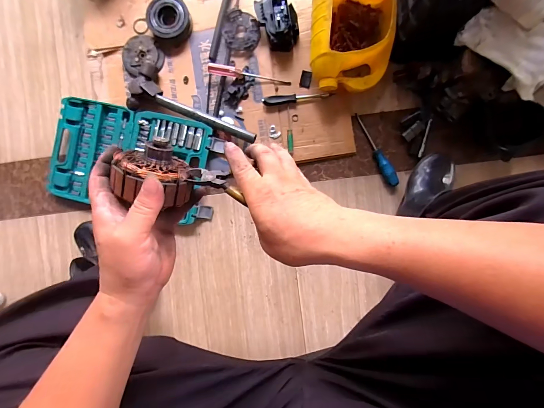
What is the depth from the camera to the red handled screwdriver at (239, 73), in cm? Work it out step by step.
Edges: (207, 68), (290, 82)
Real size parallel to the image plane ≈ 20.6 cm
Apparent size = √((290 − 207)² + (82 − 68)²) = 84 px
Focal length ≈ 290 px
Distance = focal length × real size ÷ apparent size = 290 × 20.6 ÷ 84 = 71.1 cm
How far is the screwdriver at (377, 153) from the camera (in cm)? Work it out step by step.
Edges: (355, 114), (396, 186)
Real size parallel to the image plane ≈ 20.3 cm
Apparent size = √((396 − 355)² + (186 − 114)²) = 83 px
Distance = focal length × real size ÷ apparent size = 290 × 20.3 ÷ 83 = 70.9 cm
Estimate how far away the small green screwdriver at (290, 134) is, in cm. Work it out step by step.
Edges: (288, 106), (291, 155)
Real size parallel to the image plane ≈ 12.0 cm
Apparent size = √((291 − 288)² + (155 − 106)²) = 49 px
Distance = focal length × real size ÷ apparent size = 290 × 12.0 ÷ 49 = 71.0 cm
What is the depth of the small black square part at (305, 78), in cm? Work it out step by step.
Edges: (307, 70), (304, 88)
Real size parallel to the image plane ≈ 4.4 cm
Apparent size = √((307 − 304)² + (88 − 70)²) = 18 px
Distance = focal length × real size ÷ apparent size = 290 × 4.4 ÷ 18 = 70.9 cm
